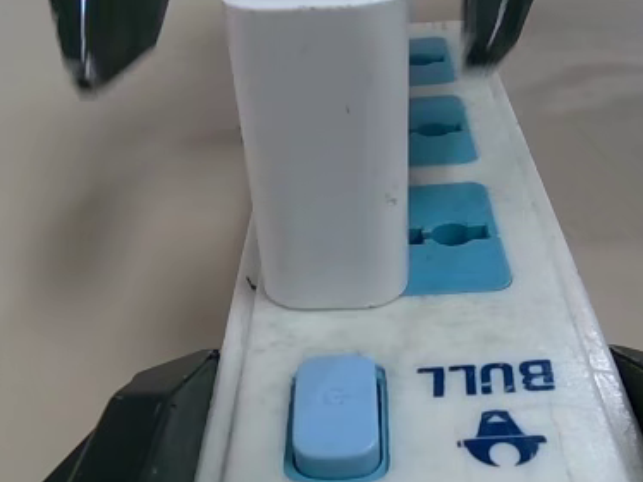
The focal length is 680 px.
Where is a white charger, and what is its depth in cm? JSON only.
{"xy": [315, 116], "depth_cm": 8.6}
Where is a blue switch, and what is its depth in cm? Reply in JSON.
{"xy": [334, 417], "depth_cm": 8.4}
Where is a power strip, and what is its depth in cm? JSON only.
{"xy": [525, 410], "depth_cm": 8.8}
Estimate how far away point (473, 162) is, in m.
0.137
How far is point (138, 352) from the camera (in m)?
0.142
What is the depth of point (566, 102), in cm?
22.2
